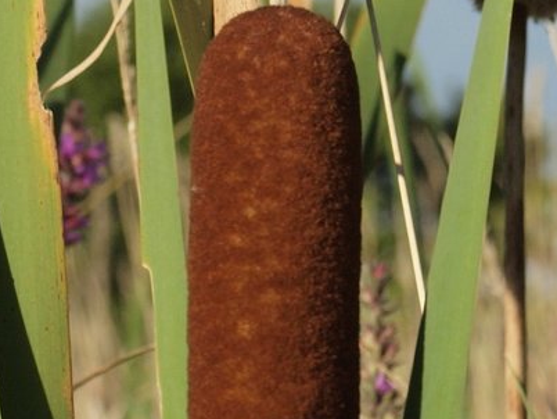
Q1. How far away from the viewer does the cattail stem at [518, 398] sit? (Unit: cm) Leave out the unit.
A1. 66.6

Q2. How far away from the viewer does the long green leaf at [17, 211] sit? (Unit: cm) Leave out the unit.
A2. 51.3

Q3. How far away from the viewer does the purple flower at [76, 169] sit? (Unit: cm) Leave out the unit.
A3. 77.1

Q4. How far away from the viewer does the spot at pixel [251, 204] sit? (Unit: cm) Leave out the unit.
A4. 42.2

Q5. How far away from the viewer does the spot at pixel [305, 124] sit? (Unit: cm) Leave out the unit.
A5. 42.4

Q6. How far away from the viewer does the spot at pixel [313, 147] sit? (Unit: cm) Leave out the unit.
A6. 42.4

